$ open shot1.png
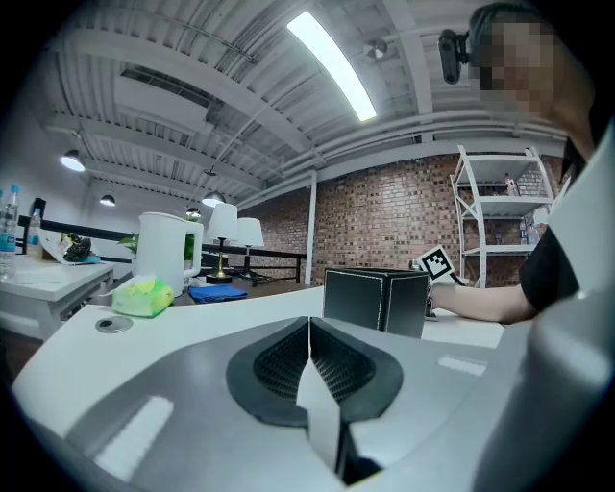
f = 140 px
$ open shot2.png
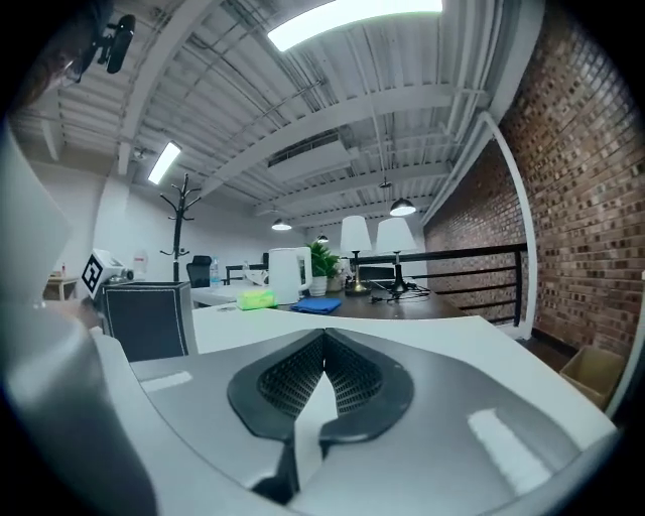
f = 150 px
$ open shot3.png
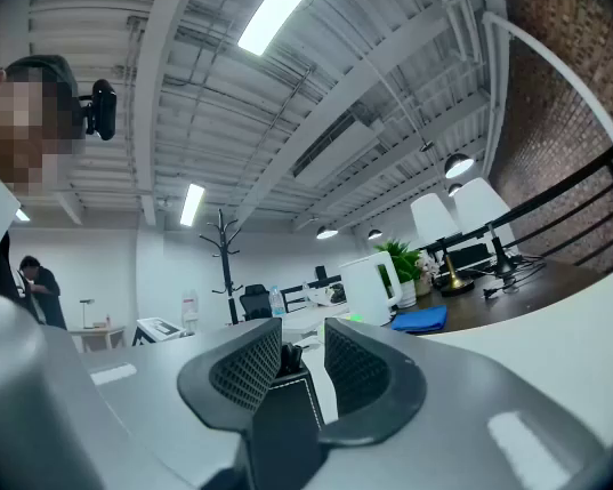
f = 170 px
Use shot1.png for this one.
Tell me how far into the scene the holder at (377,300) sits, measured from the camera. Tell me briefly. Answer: Roughly 11 centimetres.
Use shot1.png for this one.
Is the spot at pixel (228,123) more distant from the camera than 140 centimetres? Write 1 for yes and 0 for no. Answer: 1
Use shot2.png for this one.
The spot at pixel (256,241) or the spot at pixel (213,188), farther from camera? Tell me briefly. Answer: The spot at pixel (256,241), I'd say.
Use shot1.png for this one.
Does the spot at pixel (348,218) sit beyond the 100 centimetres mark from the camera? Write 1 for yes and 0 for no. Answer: 1
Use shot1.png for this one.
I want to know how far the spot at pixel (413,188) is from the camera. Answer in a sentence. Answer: That's 191 centimetres.
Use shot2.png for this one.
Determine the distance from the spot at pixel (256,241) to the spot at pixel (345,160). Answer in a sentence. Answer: They're about 348 centimetres apart.
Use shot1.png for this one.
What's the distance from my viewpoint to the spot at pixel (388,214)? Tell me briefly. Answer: 210 centimetres or so.
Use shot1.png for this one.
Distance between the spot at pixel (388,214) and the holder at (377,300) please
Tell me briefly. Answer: ~240 centimetres
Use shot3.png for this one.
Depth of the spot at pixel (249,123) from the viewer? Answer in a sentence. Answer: The spot at pixel (249,123) sits about 198 centimetres away.
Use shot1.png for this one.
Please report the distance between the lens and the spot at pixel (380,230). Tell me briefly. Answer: 215 centimetres, roughly.
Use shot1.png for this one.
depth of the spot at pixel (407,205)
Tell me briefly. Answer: Somewhere near 194 centimetres.
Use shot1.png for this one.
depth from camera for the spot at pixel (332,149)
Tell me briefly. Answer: Approximately 235 centimetres.
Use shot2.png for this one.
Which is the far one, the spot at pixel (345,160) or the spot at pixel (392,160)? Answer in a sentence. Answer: The spot at pixel (392,160) is further.
